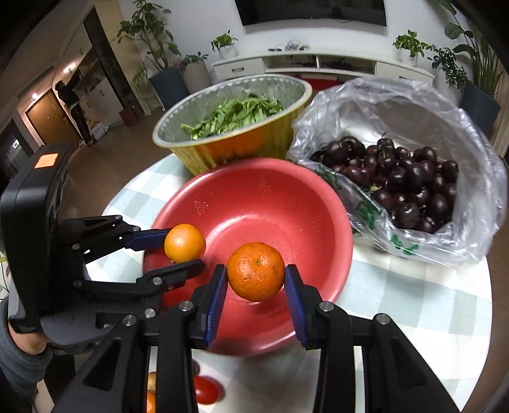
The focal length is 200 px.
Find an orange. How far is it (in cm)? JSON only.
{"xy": [255, 268], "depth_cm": 11.5}
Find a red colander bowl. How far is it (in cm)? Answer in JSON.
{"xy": [274, 202], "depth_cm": 22.5}
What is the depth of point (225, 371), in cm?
14.8
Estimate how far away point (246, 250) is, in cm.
12.4
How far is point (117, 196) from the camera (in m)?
0.354
